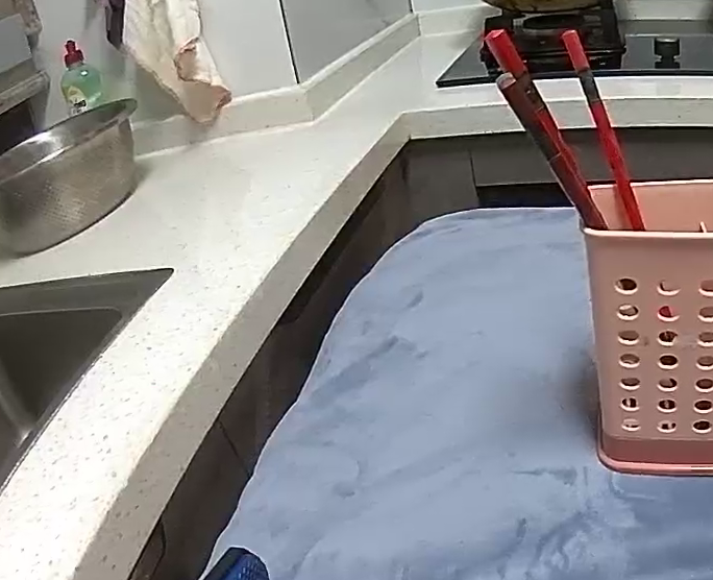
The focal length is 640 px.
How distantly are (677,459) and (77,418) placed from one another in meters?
0.391

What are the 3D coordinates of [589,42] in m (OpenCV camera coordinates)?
(0.355, -0.413, 0.941)

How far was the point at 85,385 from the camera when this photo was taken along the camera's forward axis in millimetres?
454

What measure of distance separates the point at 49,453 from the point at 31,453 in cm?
1.9

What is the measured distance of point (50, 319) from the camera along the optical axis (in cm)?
62.0

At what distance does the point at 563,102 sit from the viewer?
75.6 cm

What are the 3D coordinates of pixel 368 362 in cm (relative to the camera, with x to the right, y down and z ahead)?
(0.9, 5.3, 47.3)

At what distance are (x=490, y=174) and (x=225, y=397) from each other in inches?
20.90

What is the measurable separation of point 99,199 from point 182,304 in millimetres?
343

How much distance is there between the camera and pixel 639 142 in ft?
2.462

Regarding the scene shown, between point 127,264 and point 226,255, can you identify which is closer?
point 226,255

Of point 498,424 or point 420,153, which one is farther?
point 420,153

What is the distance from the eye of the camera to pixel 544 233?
0.574 meters

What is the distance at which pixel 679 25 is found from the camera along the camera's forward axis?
1.037 meters

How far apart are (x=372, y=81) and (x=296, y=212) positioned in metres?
0.494

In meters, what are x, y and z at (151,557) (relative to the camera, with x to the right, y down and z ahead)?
(-0.137, 0.160, 0.366)

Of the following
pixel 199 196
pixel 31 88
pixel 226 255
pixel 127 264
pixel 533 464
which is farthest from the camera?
pixel 31 88

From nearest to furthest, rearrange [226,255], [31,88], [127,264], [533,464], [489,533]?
[489,533]
[533,464]
[226,255]
[127,264]
[31,88]

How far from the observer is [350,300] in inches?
23.22

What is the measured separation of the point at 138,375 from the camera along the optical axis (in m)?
0.447

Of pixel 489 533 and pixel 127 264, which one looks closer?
pixel 489 533

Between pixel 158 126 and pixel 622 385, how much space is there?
86.9cm

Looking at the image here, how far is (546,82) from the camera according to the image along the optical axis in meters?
0.828
